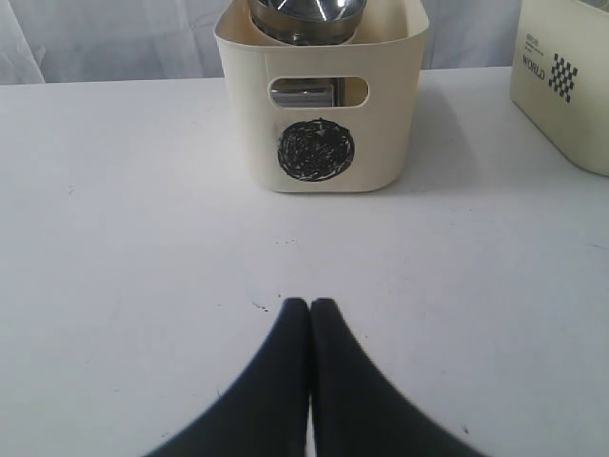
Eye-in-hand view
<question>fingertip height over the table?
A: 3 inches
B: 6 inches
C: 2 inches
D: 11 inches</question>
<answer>B</answer>
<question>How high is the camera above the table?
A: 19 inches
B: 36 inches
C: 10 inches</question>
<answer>C</answer>
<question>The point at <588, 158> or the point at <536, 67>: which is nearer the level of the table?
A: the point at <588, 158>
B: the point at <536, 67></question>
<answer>A</answer>
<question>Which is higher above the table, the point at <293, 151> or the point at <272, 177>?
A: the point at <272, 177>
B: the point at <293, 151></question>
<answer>B</answer>
